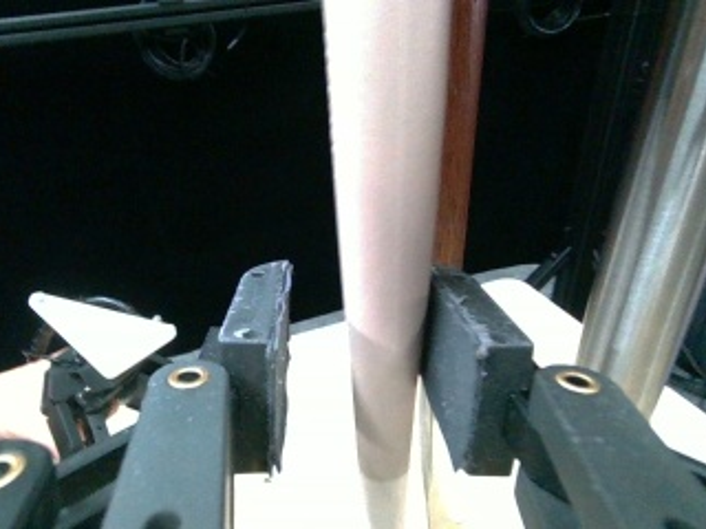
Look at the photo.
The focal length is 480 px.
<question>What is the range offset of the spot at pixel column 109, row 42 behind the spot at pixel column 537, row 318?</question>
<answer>About 10.3 inches.</answer>
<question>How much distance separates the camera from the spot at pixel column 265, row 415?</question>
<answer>About 2.9 inches from the camera.</answer>
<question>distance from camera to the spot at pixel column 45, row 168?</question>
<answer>I'd say 36.5 inches.</answer>
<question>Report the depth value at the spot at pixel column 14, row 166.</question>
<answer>Approximately 35.7 inches.</answer>
